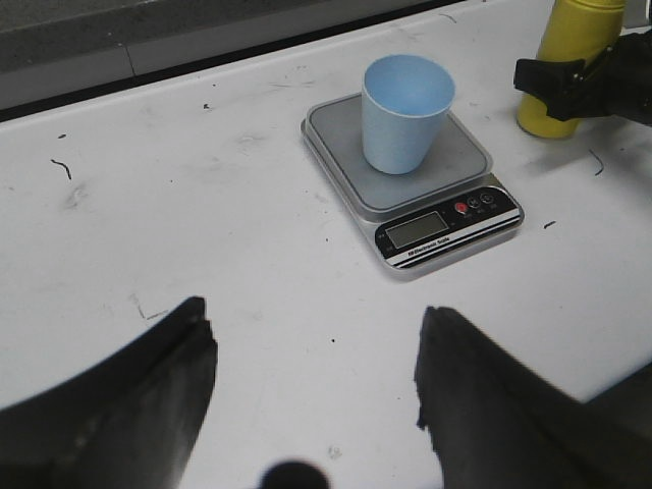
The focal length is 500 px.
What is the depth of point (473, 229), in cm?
44.5
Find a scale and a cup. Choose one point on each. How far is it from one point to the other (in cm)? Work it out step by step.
Scale: at (426, 218), depth ≈ 44.7 cm
Cup: at (409, 91), depth ≈ 44.4 cm
Offset in the image plane ≈ 11.4 cm
Depth offset = 44.7 − 44.4 = 0.3 cm
Total distance = √(offset in the image plane² + depth offset²) = √(11.4² + 0.3²) = 11.4 cm
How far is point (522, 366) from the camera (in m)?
0.087
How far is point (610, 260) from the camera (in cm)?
45.9
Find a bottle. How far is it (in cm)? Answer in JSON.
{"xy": [583, 25], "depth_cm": 44.6}
